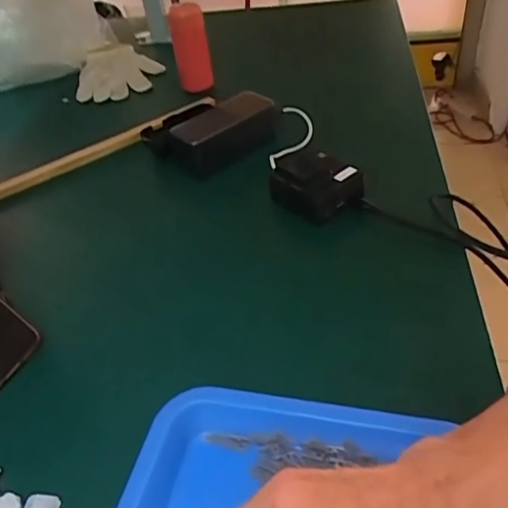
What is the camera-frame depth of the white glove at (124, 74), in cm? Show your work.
Edge pixels: (78, 78), (165, 67)
Real size across the view ≈ 15.2 cm
Apparent size = √((165 - 78)² + (78 - 67)²) = 88 px
Focal length ≈ 520 px
Depth = focal length · real size / apparent size = 520 · 15.2 / 88 = 89.8 cm
